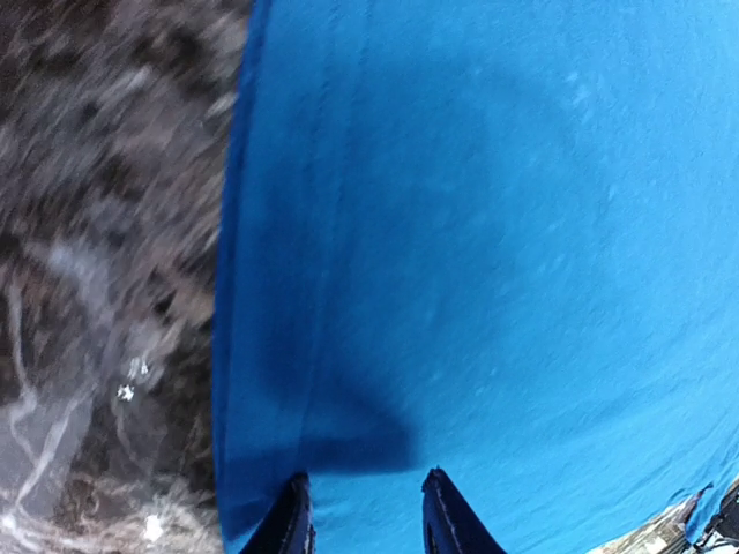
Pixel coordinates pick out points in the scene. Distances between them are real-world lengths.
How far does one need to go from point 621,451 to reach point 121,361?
169 mm

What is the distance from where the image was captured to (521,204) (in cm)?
8.0

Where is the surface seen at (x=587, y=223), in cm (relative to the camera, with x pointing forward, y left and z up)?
(8.6, -5.6, 1.3)

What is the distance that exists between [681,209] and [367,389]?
10.9 cm

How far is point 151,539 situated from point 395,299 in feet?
0.329

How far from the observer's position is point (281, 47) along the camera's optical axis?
0.201 ft

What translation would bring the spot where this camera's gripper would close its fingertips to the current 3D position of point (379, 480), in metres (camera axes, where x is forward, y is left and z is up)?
(0.002, -0.003, 0.001)

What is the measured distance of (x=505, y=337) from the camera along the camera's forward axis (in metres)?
0.089

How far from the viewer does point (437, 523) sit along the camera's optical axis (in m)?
0.075

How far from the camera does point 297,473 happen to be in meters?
0.090

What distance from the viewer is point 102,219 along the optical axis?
0.063 metres

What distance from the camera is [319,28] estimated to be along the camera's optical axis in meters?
0.061

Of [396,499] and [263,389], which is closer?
[263,389]

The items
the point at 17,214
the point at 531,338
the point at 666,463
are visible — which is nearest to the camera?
the point at 17,214

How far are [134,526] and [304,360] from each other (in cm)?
7.7

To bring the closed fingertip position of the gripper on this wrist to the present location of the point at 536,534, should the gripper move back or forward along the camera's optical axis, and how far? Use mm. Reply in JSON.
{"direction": "forward", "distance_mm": 36}

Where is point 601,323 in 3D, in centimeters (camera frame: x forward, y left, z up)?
(9.6, -6.8, -1.3)

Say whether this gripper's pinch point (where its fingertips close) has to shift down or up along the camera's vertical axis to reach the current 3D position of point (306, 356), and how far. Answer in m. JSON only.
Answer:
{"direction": "up", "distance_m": 0.038}

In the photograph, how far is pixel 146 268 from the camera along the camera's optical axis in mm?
68

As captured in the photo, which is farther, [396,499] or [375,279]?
[396,499]

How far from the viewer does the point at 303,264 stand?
73 millimetres

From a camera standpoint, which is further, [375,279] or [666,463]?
[666,463]

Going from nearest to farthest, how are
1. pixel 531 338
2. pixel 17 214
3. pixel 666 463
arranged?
pixel 17 214
pixel 531 338
pixel 666 463

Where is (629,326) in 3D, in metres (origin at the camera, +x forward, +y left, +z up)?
(0.100, -0.082, -0.014)

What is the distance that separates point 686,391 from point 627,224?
101mm

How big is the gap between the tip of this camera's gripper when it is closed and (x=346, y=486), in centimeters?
0.6
